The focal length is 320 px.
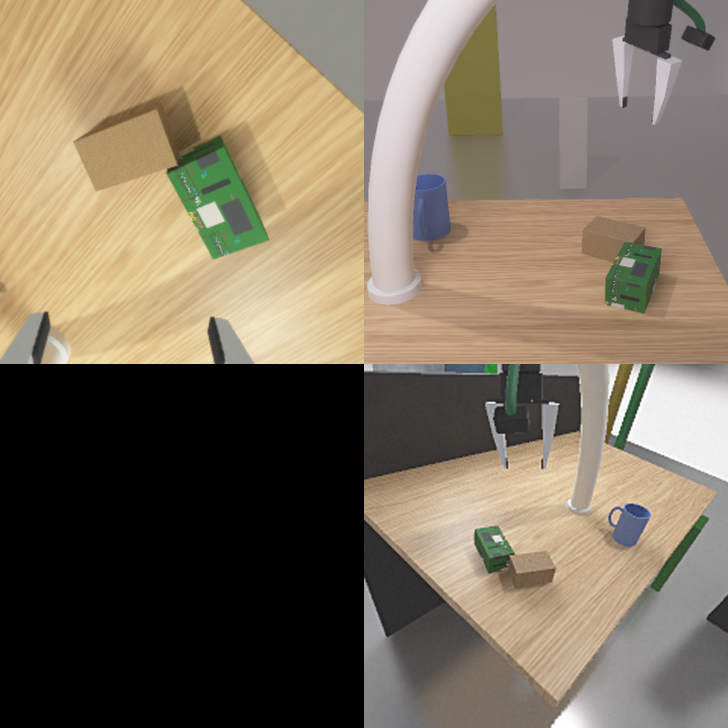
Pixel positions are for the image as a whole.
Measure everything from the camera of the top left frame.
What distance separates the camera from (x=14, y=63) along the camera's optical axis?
0.366 meters

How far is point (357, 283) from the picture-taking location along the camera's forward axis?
0.451m

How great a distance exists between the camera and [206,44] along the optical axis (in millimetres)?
357

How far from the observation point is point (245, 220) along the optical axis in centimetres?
36.7

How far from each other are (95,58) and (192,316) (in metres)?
0.386

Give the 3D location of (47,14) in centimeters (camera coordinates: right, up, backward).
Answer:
(-15.4, 19.1, -34.7)

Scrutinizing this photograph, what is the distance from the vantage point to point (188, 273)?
459 millimetres

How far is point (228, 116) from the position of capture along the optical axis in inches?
15.05

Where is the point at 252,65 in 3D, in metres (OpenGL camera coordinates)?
(0.072, 0.124, -0.363)

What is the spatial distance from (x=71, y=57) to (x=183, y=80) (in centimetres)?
13.3

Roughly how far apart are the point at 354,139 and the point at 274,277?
0.647ft

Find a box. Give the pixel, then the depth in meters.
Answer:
(128, 148), 0.344 meters

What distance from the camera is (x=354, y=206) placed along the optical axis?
0.415m

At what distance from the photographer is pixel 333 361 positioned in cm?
49.8
